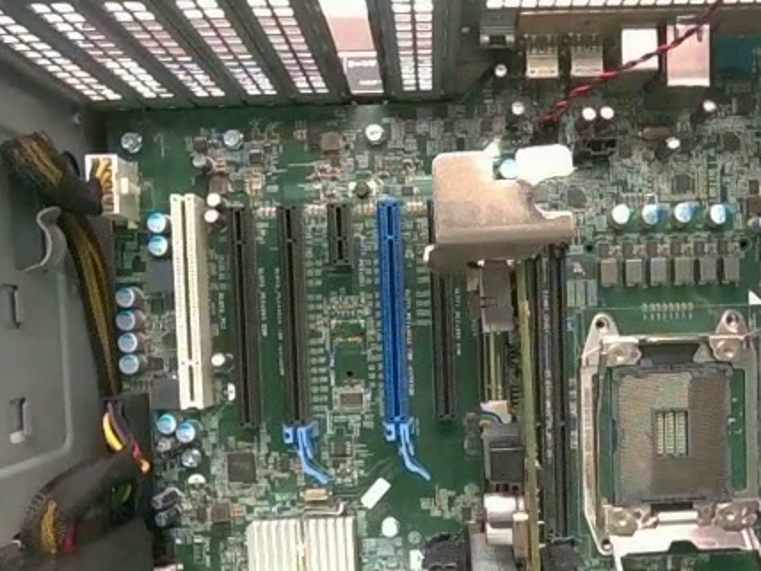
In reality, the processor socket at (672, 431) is 7.8 centimeters wide.
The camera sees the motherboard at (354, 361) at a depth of 29.4 centimeters.
